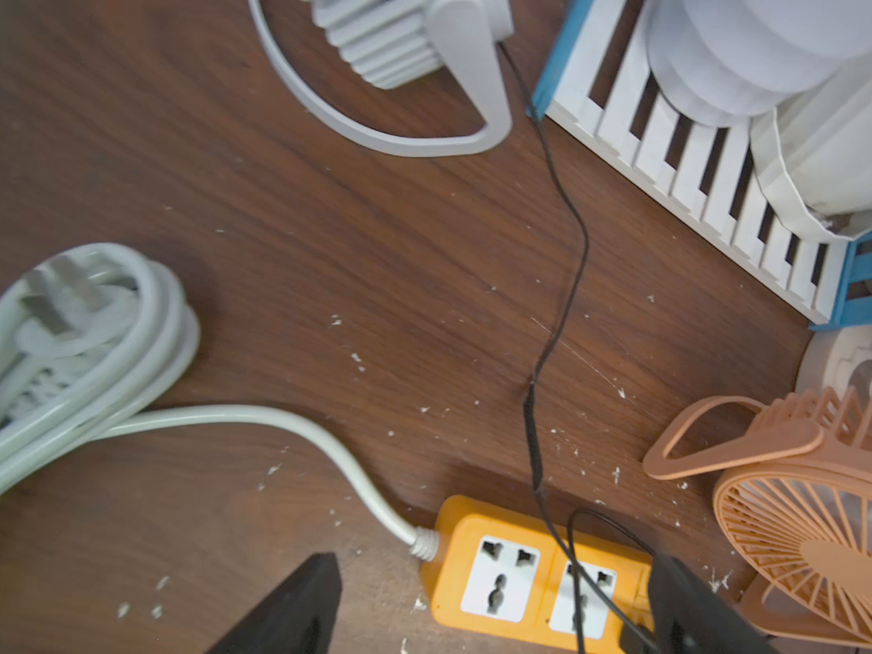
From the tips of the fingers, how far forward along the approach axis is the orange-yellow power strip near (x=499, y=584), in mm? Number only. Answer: 49
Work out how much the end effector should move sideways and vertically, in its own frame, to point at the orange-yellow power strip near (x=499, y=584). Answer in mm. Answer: right 4 / down 88
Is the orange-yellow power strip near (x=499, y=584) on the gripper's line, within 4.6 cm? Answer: no
